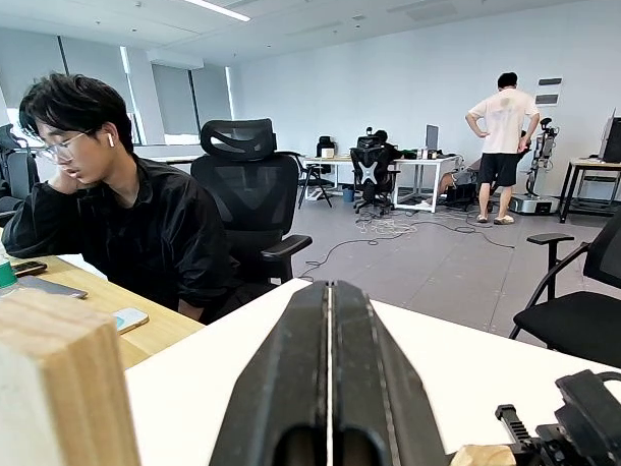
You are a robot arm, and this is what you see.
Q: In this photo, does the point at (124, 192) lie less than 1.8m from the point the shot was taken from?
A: yes
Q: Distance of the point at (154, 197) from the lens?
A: about 0.874m
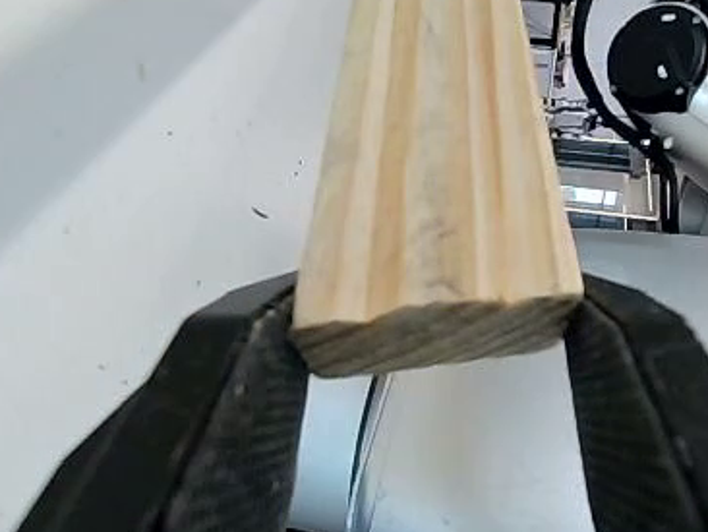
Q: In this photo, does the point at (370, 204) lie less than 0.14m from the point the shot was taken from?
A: yes
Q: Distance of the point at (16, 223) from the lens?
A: about 0.117m
